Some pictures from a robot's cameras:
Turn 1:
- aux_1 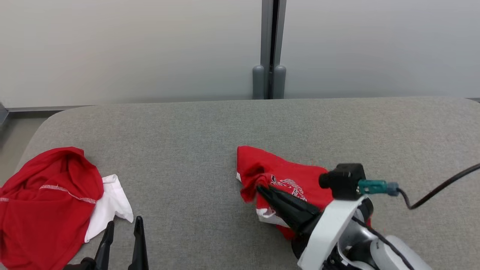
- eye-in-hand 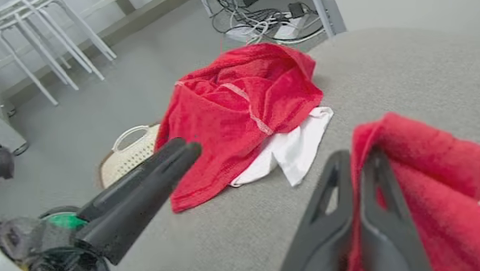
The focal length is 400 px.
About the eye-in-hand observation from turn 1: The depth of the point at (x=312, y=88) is 0.51 m.
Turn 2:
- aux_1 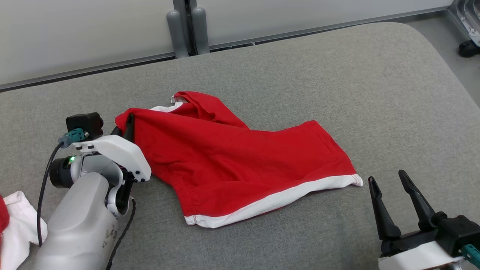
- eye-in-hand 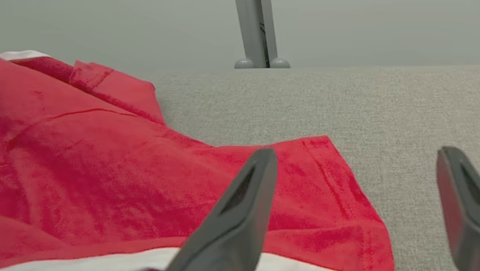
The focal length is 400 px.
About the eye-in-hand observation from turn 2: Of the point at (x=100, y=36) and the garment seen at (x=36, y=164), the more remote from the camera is the point at (x=100, y=36).
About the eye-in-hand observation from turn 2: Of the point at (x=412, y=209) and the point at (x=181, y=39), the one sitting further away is the point at (x=181, y=39).
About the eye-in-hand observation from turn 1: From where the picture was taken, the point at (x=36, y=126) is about 2.31 m away.
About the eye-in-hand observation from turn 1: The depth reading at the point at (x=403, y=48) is 0.51 m.
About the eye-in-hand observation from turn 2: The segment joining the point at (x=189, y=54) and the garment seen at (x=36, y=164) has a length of 0.59 m.
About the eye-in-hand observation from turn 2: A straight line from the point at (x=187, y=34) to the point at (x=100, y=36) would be 0.17 m long.
